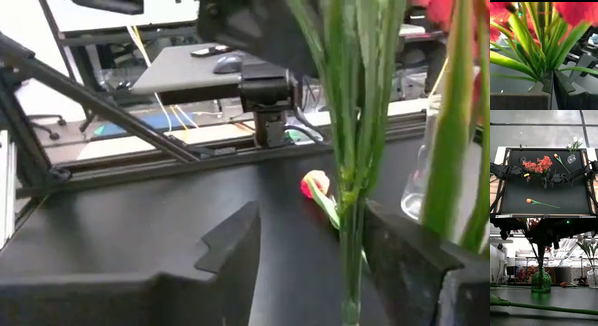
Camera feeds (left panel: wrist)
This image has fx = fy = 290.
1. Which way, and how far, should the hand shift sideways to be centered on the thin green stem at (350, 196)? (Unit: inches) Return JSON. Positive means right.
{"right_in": 0.4}
